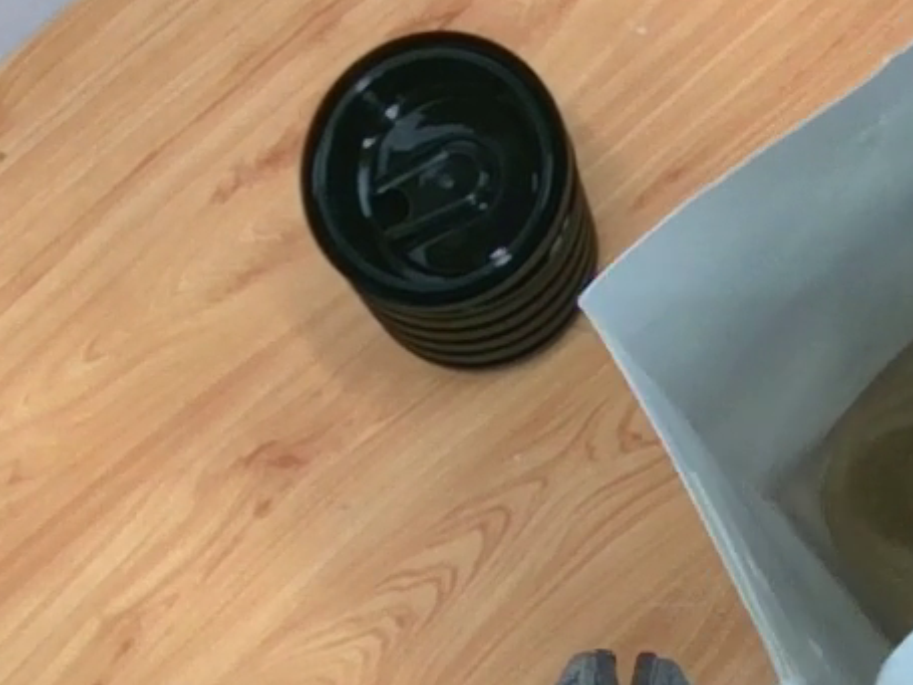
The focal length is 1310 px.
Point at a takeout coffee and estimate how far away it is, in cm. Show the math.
Location: (446, 195)
Opposite edges: (315, 240), (576, 166)
Size in the image = √((576 − 315)² + (240 − 166)²) = 271 px
Real size ≈ 8.9 cm
Depth = focal length × real size ÷ size in the image = 1310 × 8.9 ÷ 271 = 43.0 cm
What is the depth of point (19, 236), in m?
0.557
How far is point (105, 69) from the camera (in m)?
0.568
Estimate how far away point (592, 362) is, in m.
0.498
